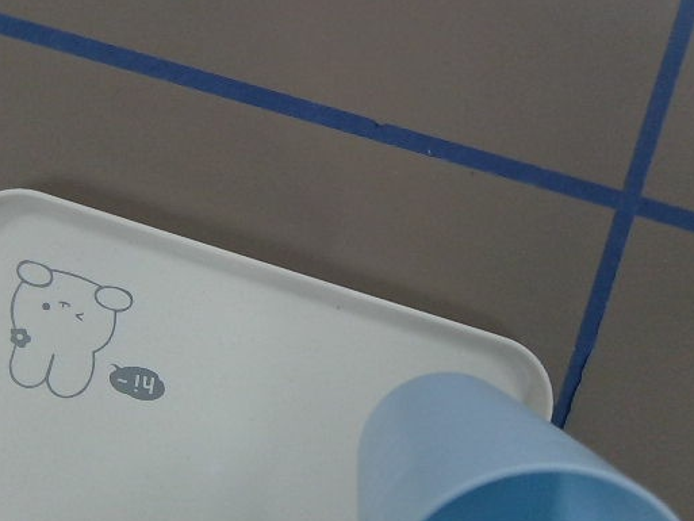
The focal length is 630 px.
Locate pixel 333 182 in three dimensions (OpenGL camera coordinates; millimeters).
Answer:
(-7, 40, -317)

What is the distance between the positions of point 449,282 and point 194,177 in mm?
140

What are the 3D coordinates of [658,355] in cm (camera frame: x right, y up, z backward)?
(16.1, -4.9, -33.3)

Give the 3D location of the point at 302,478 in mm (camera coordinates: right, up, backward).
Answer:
(-23, -112, -327)

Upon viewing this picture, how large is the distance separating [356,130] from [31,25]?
17.0 centimetres

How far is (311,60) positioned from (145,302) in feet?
0.48

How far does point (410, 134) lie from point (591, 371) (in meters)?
0.15

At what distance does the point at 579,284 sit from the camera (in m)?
0.33

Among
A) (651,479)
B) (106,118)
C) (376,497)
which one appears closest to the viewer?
(376,497)

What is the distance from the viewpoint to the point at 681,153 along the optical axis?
1.065 ft

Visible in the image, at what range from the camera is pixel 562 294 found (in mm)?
328

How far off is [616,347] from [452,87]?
0.518ft

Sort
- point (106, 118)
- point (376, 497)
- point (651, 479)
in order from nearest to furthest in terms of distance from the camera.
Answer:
point (376, 497), point (106, 118), point (651, 479)

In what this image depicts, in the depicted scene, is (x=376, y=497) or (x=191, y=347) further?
(x=191, y=347)

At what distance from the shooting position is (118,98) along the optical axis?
0.31 meters

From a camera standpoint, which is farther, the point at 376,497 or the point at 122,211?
the point at 122,211

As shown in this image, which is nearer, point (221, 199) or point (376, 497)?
point (376, 497)

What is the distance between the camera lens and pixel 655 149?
32.4cm

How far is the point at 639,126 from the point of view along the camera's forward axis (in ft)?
1.06

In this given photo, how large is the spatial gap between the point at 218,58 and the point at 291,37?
0.04 metres

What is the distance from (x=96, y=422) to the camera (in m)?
0.32

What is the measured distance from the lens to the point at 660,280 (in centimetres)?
33.0

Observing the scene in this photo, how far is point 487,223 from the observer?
32.3 cm
